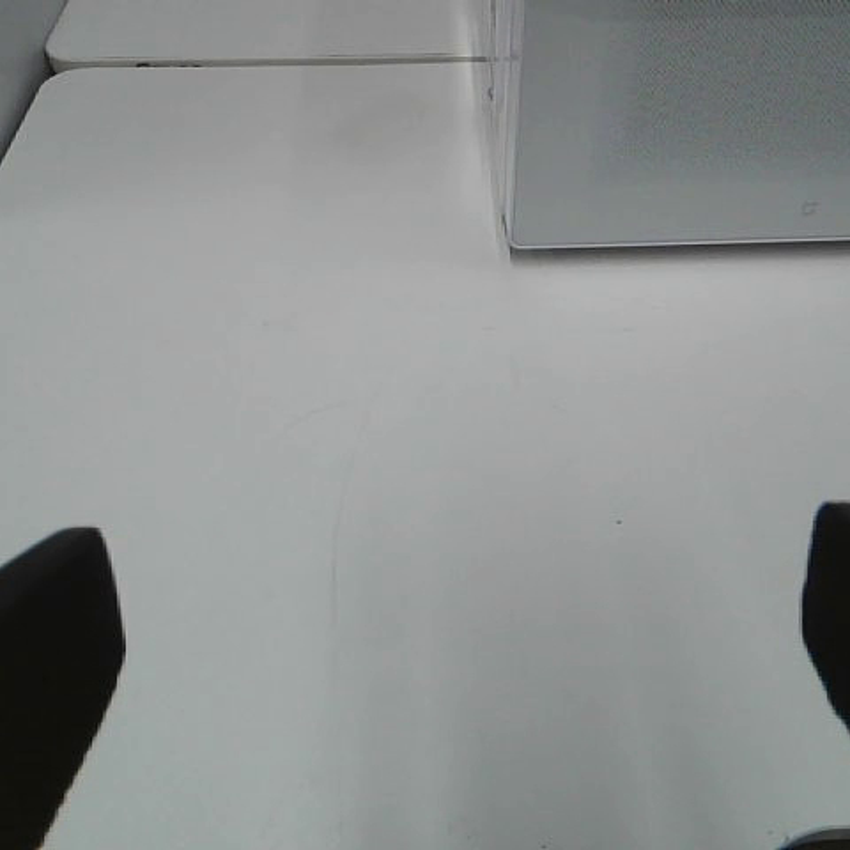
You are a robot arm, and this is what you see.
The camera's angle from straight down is 38 deg.
